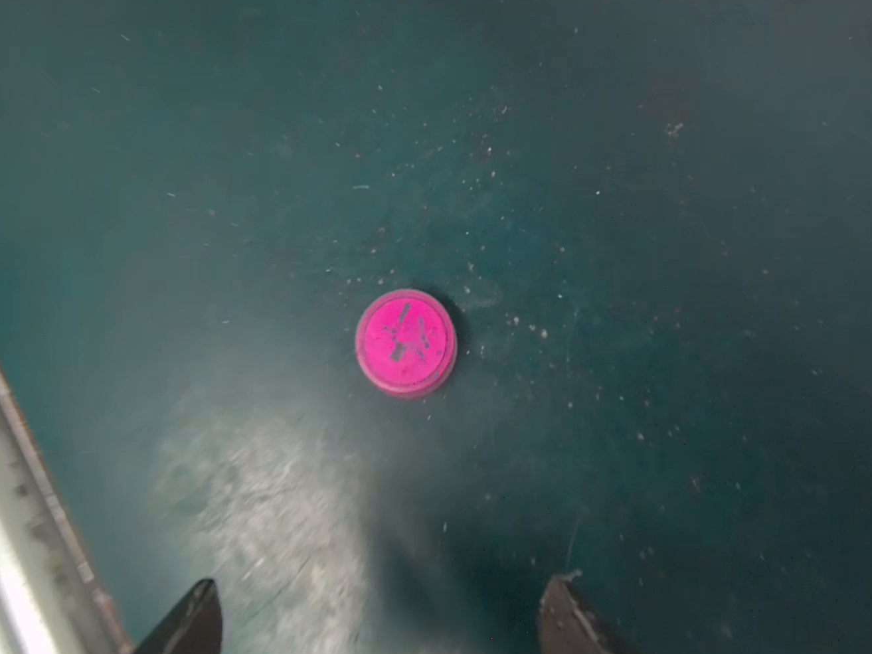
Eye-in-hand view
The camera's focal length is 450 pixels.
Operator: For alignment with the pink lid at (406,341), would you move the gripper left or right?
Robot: Should be right.
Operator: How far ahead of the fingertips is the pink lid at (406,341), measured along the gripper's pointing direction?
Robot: 72 millimeters or so.
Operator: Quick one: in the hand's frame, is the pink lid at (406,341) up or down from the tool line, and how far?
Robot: Move 24 millimeters up.
